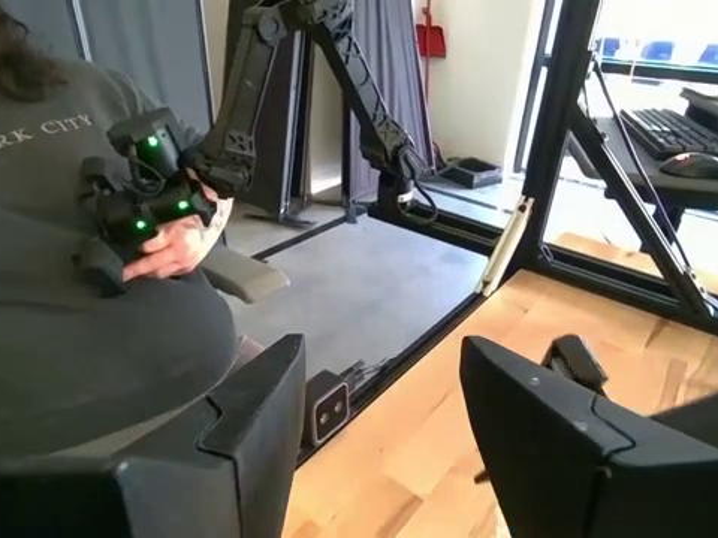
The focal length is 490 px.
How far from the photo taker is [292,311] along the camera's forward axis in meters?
2.074

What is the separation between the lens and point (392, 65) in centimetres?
302.5

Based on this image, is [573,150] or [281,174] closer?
[573,150]

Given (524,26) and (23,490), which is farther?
(524,26)

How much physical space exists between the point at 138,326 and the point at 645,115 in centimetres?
132.2

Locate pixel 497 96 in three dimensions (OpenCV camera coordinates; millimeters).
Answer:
(985, -1234, 3488)

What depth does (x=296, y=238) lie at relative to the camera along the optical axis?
8.896 ft

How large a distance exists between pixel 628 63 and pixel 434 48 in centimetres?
128.8

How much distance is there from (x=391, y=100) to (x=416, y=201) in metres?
2.438

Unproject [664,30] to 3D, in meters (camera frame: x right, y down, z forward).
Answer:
(1.696, -1.325, 2.722)

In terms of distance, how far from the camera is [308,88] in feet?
9.152

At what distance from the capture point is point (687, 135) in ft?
3.613

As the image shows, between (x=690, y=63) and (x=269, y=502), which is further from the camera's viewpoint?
(x=690, y=63)

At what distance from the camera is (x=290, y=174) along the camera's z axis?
293.6 centimetres

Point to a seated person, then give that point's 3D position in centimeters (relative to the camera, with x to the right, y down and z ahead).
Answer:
[24,254], at (-36.5, -1.6, 51.6)

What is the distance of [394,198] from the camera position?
2.739ft

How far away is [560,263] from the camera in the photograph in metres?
0.702

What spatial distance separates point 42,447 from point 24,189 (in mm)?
289
